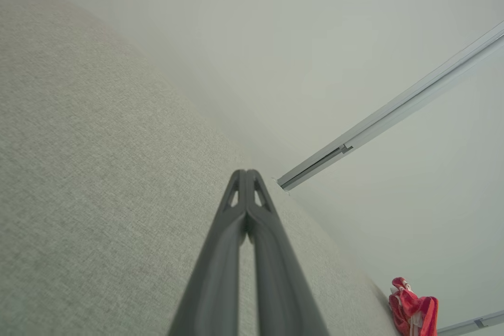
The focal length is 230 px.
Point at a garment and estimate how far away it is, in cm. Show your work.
Pixel: (413, 308)
Opposite edges: (390, 306), (437, 306)
Size in the image = 437 - 390 = 47 px
True size: about 9.9 cm
Distance from the camera = focal length * true size / size in the image = 230 * 9.9 / 47 = 48.4 cm
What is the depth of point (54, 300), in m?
0.13
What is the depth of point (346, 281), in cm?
42.6
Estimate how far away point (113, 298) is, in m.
0.15
